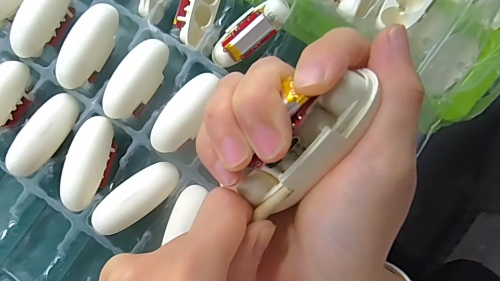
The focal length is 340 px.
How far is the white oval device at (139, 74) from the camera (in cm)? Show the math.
Edges: (161, 41), (109, 117)
Physical size ≈ 6.8 cm
Size in the image = √((161 − 109)² + (117 − 41)²) = 92 px
Distance from the camera = focal length × physical size ÷ size in the image = 340 × 6.8 ÷ 92 = 25.1 cm
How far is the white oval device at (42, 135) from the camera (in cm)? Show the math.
Edges: (72, 97), (10, 174)
Physical size ≈ 7.0 cm
Size in the image = √((72 − 10)² + (174 − 97)²) = 99 px
Distance from the camera = focal length × physical size ÷ size in the image = 340 × 7.0 ÷ 99 = 24.0 cm
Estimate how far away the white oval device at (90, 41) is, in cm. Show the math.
Edges: (111, 5), (64, 88)
Physical size ≈ 7.0 cm
Size in the image = √((111 − 64)² + (88 − 5)²) = 95 px
Distance from the camera = focal length × physical size ÷ size in the image = 340 × 7.0 ÷ 95 = 25.1 cm
